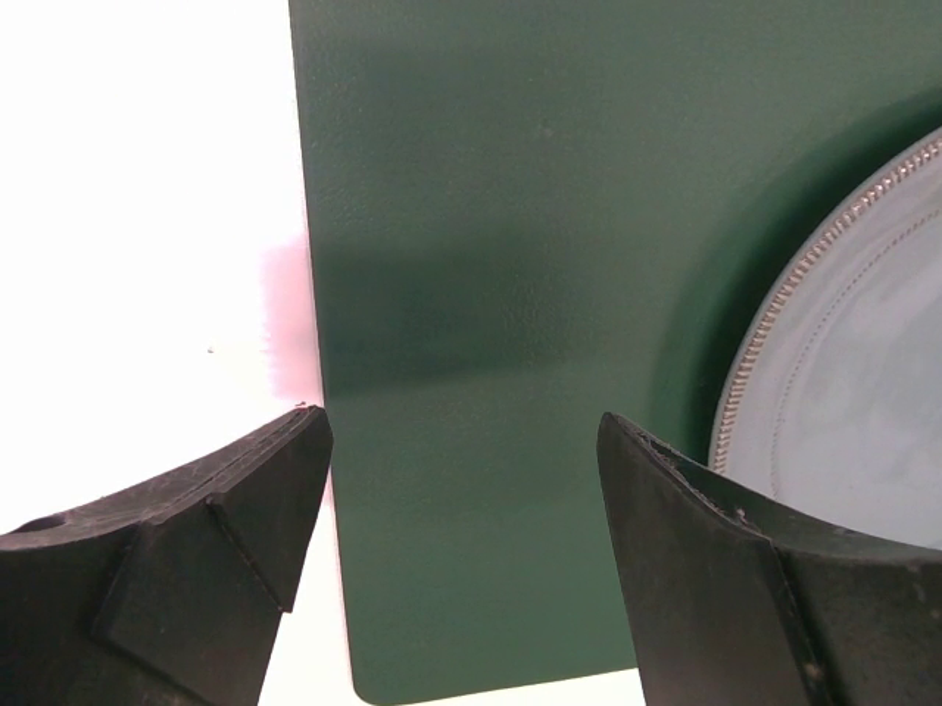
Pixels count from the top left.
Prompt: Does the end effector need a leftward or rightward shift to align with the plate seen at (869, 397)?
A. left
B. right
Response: B.

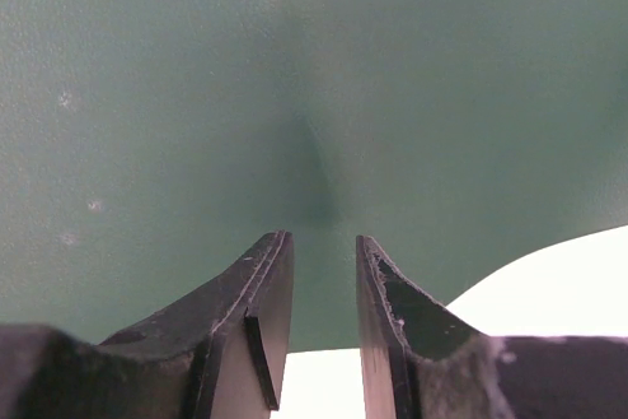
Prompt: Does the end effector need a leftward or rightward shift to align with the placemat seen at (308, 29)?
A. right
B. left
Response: B.

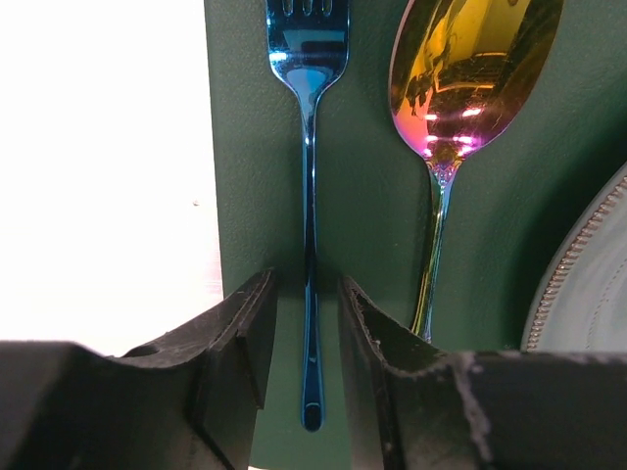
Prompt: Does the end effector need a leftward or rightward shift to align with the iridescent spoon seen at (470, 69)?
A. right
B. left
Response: A.

